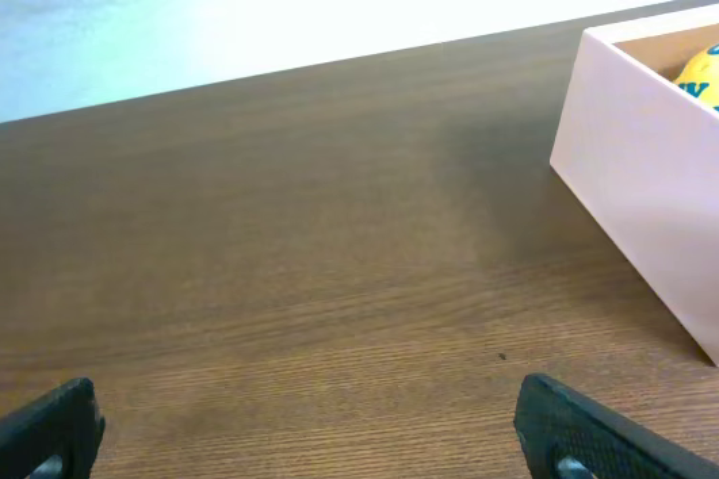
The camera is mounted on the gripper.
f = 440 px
- offset from gripper axis to the ball (centimeters; use signs: + is right and down): (23.7, -4.7)
- distance from camera to the ball (centimeters): 26.0
